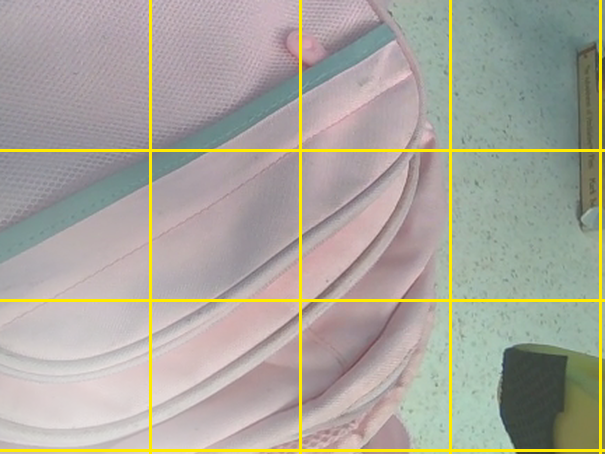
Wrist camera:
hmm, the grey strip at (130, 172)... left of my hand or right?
left
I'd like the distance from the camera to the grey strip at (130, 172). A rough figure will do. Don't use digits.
twenty centimetres
